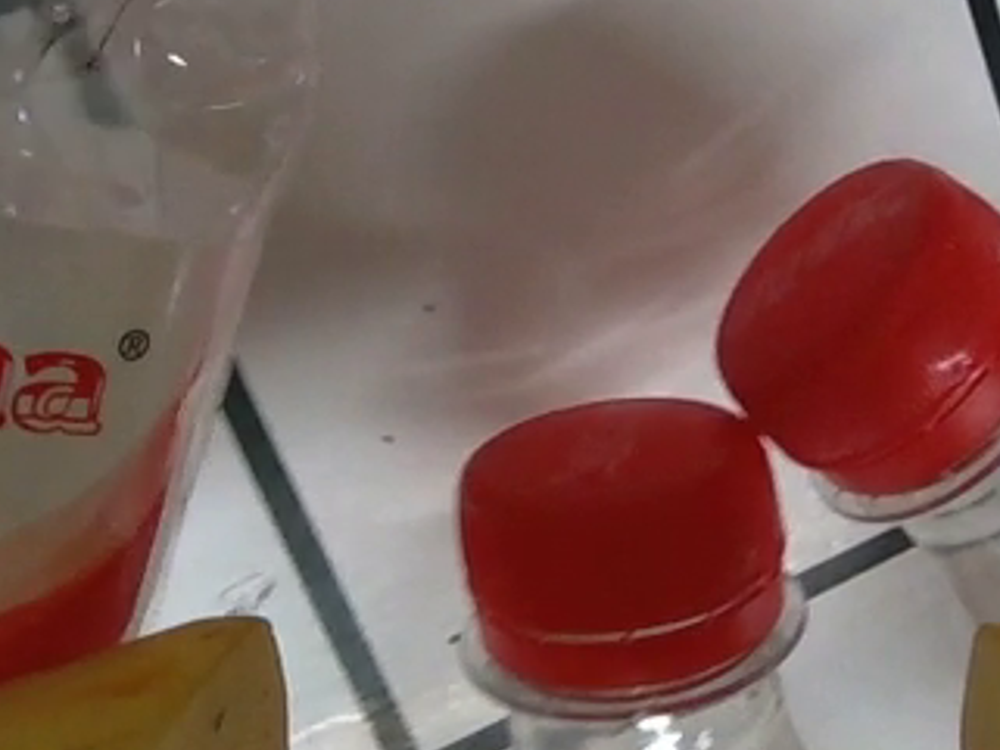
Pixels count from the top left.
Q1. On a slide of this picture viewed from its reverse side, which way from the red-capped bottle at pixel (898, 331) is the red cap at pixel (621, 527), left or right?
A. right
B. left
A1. A. right

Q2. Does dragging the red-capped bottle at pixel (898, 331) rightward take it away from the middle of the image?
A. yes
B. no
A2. A. yes

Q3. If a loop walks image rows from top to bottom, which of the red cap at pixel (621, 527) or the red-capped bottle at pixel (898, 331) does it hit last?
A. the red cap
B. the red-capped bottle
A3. A. the red cap

